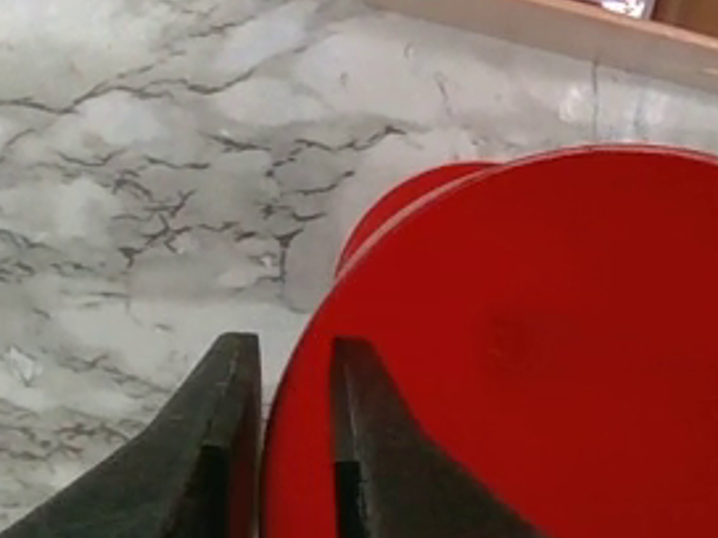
Compared with the spot at (619, 54), is the spot at (481, 449) farther from the camera? Return a boolean.
Answer: false
Estimate the camera's range to the spot at (3, 502).
Answer: It's roughly 12.4 inches from the lens.
Please compute the straight-line distance between the spot at (531, 98) and the spot at (619, 54).
Answer: Best guess: 1.5 inches.
